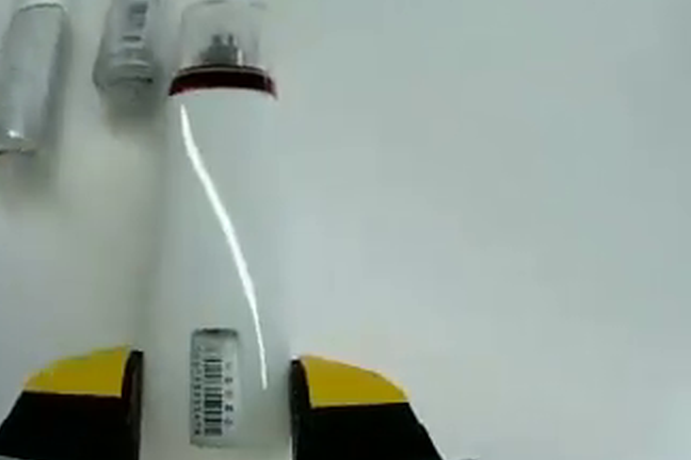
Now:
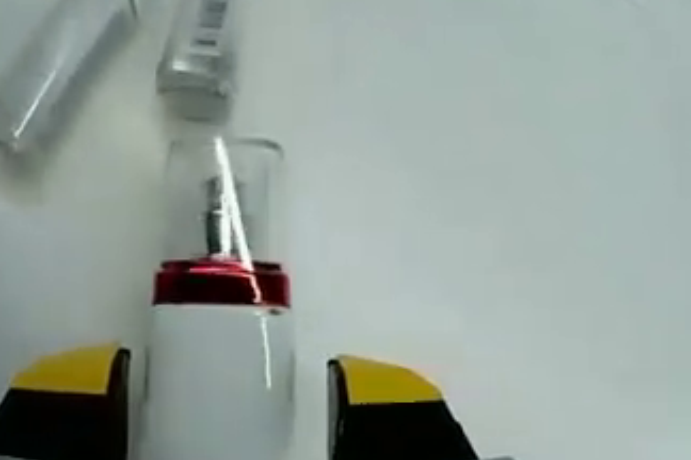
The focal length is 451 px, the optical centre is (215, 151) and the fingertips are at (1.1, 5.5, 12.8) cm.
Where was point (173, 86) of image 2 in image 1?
[110, 81]
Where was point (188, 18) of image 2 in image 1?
[116, 24]
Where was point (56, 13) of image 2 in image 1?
[9, 44]
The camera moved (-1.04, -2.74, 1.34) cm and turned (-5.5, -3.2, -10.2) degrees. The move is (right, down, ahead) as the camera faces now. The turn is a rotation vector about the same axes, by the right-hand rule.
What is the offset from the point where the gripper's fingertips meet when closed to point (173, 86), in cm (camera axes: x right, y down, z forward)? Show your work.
In image 1: (110, 81)
Lens distortion: small
Without the rotation = (110, 81) rotated by (5.5, 3.2, 10.2) degrees = (152, 21)
Shift in y = 21 − 86 = -65 px
Pixels from centre = 21 − 151 = -130 px
Depth = (focal length × move down − pixels from centre × move ahead) / shift = (451 × (-2.74) − (-130) × 1.34) / (-65) = (-1235.74 − (-174.2)) / (-65) = -1061.54 / (-65) = 16.3 cm
Right of the camera = (x − centre x) × depth / focal length = (173 − 215) × 16.3 / 451 = -1.5 cm
Down from the camera = (y − centre y) × depth / focal length = (86 − 151) × 16.3 / 451 = -2.3 cm
From the fingertips = (right, down, depth) − fingertips = (-1.5, -2.3, 16.3) − (1.1, 5.5, 12.8) = (-2.6, -7.8, 3.5) cm
Between the fingers? no
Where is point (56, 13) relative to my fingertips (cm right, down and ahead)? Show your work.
In image 1: (9, 44)
Lens distortion: too large to triangulate
Estimated depth ≈ 17.2 cm
Right of the camera ≈ -6.6 cm
Down from the camera ≈ -5.7 cm
From the fingertips = (right, down, depth) − fingertips = (-6.6, -5.7, 17.2) − (1.1, 5.5, 12.8) = (-7.7, -11.2, 4.4) cm
Between the fingers? no
